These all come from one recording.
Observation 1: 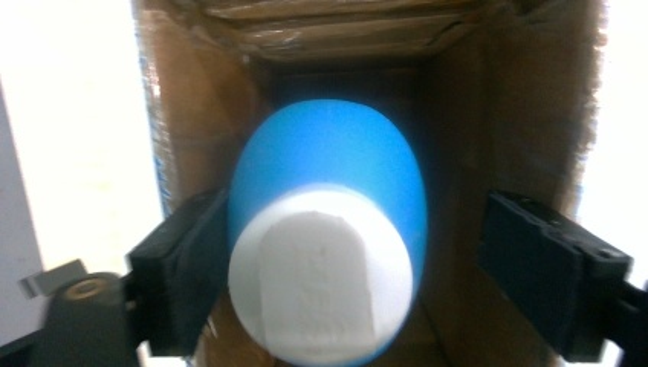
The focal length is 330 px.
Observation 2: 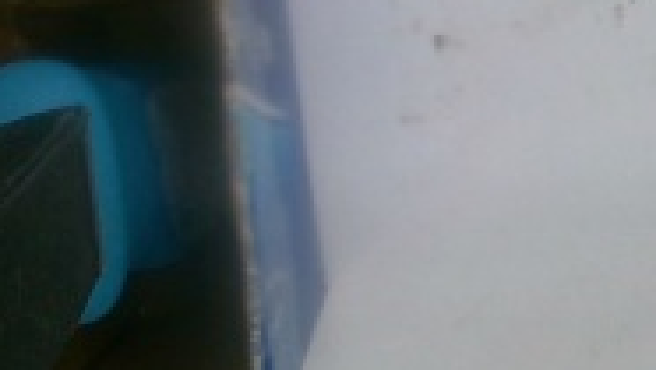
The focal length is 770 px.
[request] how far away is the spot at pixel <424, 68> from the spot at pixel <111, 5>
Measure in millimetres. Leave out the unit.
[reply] 155
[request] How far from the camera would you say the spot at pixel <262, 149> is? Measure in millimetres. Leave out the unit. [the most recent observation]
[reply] 251
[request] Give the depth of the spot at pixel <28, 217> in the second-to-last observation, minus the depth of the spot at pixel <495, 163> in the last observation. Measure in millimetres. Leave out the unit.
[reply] -111
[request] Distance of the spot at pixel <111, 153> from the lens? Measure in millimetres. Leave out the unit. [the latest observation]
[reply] 229
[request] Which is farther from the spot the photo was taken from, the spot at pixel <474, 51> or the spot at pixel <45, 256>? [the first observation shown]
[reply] spot at pixel <45, 256>
